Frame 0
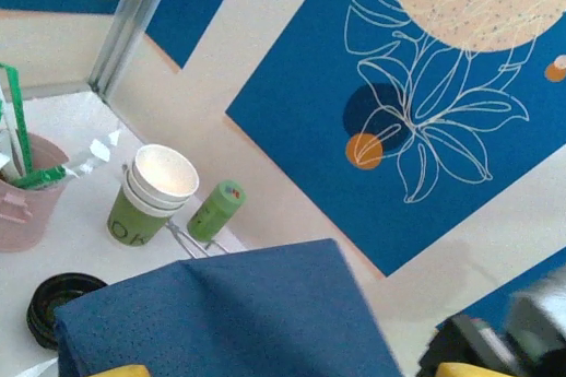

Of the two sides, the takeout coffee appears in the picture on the left.
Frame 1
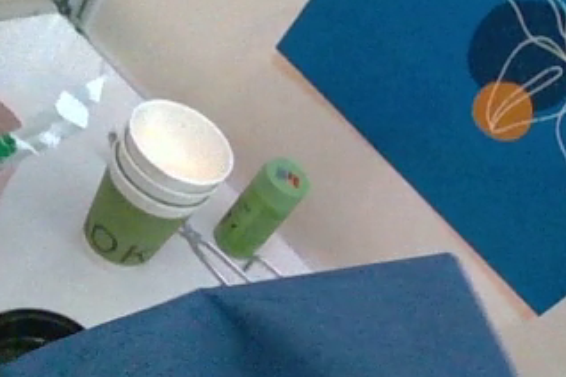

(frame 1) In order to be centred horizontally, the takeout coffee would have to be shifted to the right.
